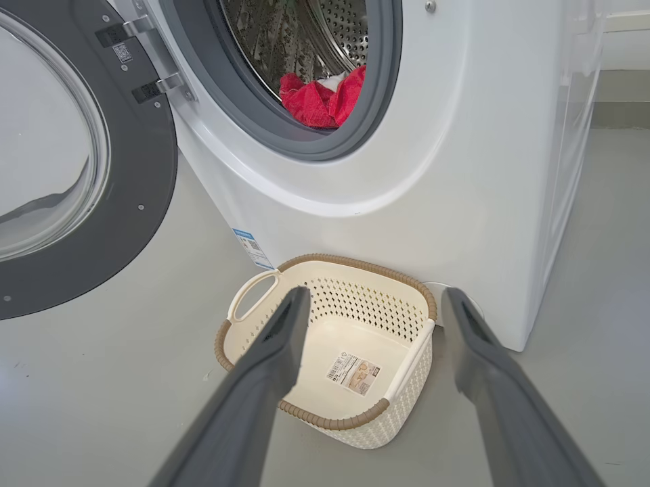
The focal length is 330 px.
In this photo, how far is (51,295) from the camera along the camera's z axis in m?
0.527

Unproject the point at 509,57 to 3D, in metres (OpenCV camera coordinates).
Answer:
(0.135, -0.137, 0.237)

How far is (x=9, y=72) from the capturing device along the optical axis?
42.5cm

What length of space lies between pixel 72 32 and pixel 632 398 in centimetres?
84.0

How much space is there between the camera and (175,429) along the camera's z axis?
0.567 meters

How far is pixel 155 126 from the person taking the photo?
20.64 inches

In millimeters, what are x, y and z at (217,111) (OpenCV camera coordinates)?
(-160, -197, 538)

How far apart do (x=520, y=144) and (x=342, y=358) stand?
429 millimetres

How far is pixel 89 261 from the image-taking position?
53.5 centimetres

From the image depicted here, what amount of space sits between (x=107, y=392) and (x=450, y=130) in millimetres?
792

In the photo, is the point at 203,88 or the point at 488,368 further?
the point at 203,88

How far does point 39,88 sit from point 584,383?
0.797 meters

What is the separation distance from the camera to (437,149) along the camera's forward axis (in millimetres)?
321

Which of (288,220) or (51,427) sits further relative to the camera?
(51,427)

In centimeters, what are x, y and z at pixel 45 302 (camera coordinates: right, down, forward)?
(-41.2, 8.8, 52.3)

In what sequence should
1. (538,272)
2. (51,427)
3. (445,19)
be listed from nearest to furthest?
(445,19), (538,272), (51,427)

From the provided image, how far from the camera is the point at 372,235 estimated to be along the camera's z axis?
18.48 inches

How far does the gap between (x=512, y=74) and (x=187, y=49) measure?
0.424 metres

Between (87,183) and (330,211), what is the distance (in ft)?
1.101

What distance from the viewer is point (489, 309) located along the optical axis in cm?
42.0

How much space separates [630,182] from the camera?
26.01 inches

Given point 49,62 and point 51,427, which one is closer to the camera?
point 49,62

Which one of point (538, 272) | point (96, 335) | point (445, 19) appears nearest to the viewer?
point (445, 19)
